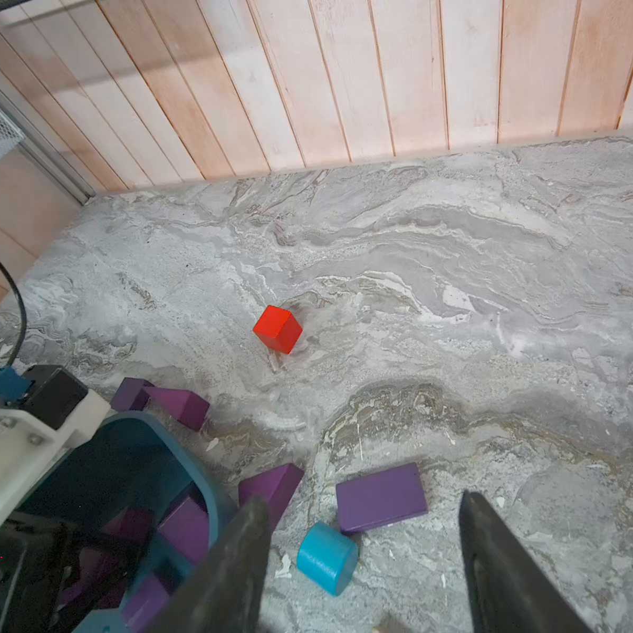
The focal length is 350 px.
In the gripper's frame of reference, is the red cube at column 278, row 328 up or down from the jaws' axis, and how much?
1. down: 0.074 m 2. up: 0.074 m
1

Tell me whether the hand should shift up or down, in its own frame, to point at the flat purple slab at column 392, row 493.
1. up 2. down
2

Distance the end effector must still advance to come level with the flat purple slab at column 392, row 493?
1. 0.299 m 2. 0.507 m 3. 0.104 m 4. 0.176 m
3

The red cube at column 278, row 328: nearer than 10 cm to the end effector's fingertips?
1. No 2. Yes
1

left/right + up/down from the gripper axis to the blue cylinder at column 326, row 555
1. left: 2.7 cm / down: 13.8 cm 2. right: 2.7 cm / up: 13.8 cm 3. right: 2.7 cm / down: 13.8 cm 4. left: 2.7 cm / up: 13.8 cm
1

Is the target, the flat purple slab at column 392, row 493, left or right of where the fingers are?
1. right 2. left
1

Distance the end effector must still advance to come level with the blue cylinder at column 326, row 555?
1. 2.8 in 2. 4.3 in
1

